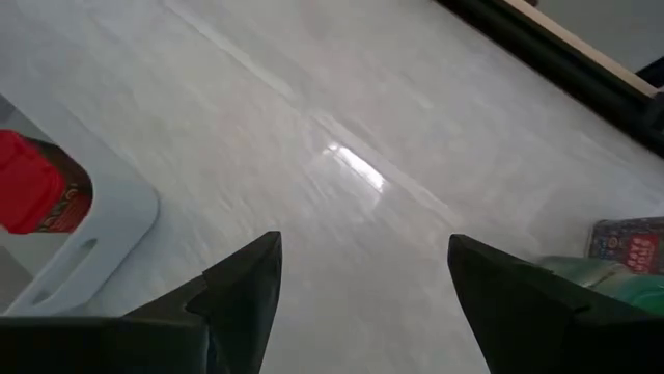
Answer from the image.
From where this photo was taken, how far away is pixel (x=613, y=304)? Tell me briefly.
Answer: The range from the camera to pixel (x=613, y=304) is 6.2 cm.
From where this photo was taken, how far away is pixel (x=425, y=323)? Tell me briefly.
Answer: The range from the camera to pixel (x=425, y=323) is 26.0 cm.
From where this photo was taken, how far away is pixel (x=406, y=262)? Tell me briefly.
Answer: The range from the camera to pixel (x=406, y=262) is 26.9 cm.
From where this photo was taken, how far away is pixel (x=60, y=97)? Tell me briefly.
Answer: The range from the camera to pixel (x=60, y=97) is 32.4 cm.
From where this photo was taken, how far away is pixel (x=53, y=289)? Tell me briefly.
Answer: The range from the camera to pixel (x=53, y=289) is 22.9 cm.
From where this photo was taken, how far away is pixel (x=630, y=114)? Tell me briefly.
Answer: The range from the camera to pixel (x=630, y=114) is 25.9 cm.
